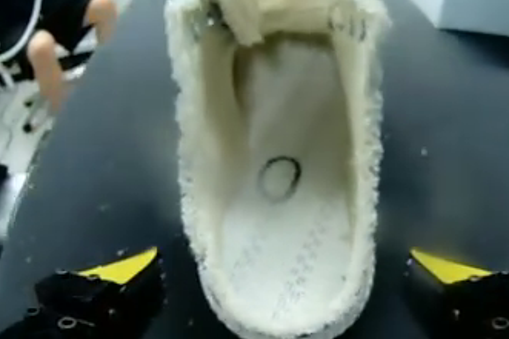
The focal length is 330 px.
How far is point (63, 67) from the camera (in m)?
1.58
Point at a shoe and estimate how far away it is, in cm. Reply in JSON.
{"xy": [266, 202], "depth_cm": 16.2}
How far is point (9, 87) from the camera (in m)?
1.54
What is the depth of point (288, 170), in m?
0.18
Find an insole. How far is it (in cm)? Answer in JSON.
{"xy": [283, 262], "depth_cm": 13.6}
